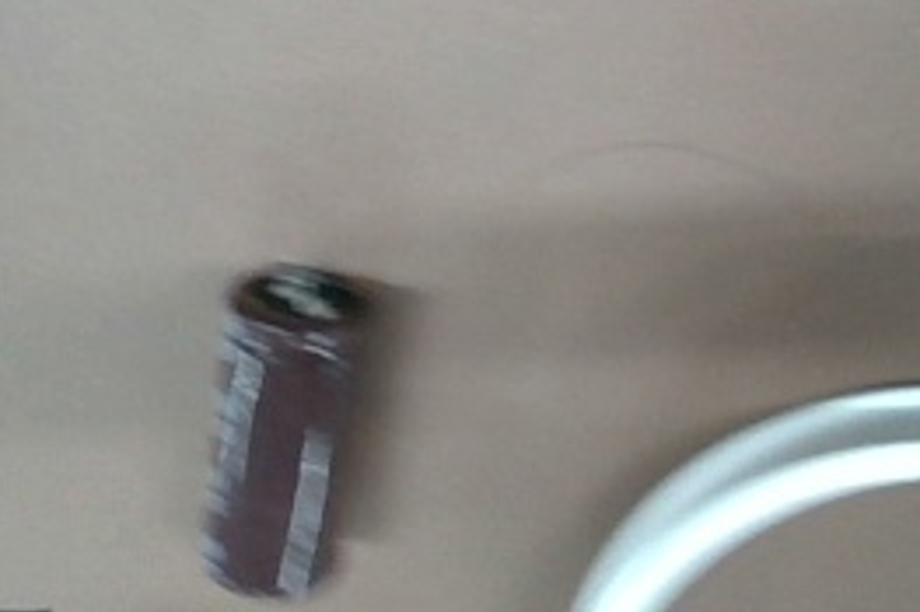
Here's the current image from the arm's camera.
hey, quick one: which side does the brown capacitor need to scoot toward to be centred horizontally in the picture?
right
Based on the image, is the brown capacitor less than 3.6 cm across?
yes
